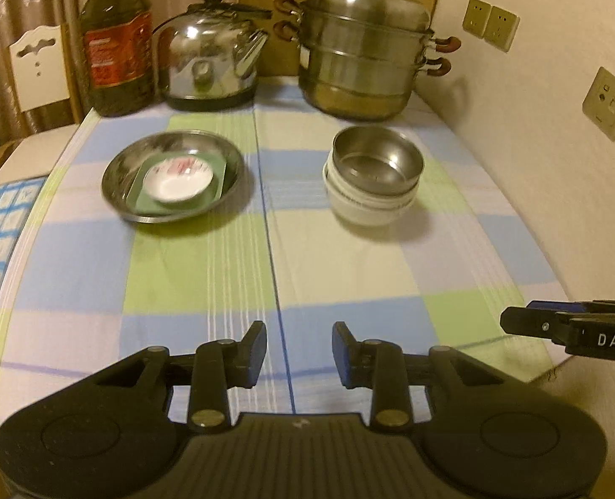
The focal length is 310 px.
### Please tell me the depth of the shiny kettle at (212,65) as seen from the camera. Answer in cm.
Approx. 52.0 centimeters

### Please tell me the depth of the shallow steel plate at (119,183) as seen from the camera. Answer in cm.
Approx. 39.6 centimeters

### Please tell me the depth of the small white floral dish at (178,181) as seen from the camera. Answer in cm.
Approx. 43.7 centimeters

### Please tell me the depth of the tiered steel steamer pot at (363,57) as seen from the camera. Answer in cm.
Approx. 49.7 centimeters

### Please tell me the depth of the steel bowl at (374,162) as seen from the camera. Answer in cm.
Approx. 41.0 centimeters

